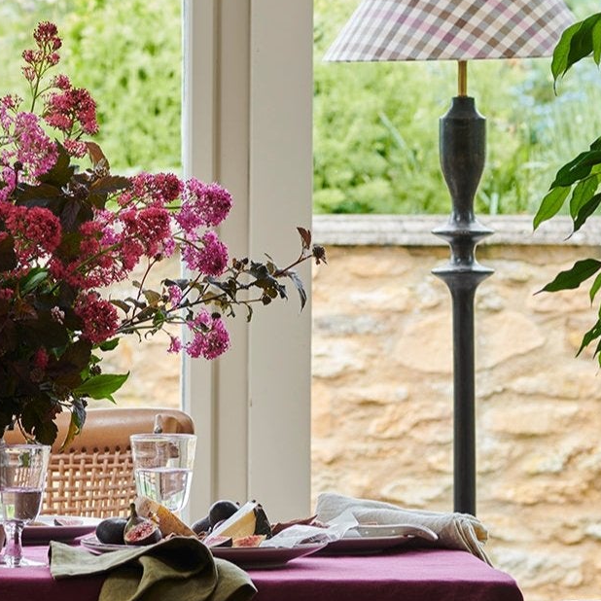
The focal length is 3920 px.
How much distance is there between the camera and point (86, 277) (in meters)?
4.72

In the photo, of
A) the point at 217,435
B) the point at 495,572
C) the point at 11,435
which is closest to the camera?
the point at 495,572

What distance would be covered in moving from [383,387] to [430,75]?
568 millimetres

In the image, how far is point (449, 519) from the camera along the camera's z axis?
4962mm

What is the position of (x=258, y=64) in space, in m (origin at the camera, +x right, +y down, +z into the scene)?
(-0.07, -0.41, 6.90)

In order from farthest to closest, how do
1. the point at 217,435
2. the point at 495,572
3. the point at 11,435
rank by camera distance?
the point at 217,435 → the point at 11,435 → the point at 495,572

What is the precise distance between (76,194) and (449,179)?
1.87 m

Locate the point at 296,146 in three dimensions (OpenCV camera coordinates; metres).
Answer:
(-0.01, -0.27, 6.91)

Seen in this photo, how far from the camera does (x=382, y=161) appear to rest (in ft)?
23.0

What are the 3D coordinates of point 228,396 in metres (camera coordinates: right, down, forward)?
(-0.13, 0.17, 6.92)

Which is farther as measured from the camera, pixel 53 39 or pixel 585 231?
pixel 585 231

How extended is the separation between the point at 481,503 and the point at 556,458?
16 cm

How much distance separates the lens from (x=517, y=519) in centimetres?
703

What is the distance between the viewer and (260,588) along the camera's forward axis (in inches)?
166

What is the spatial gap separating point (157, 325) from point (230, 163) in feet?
6.86

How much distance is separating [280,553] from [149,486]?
0.32 m

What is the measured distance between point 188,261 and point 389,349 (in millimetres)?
2093

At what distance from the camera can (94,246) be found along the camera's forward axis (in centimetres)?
474

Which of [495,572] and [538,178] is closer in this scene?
[495,572]

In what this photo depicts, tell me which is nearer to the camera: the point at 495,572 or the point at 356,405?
the point at 495,572

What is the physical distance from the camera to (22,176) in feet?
15.6

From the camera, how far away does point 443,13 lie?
626cm

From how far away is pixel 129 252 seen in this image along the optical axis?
15.8ft
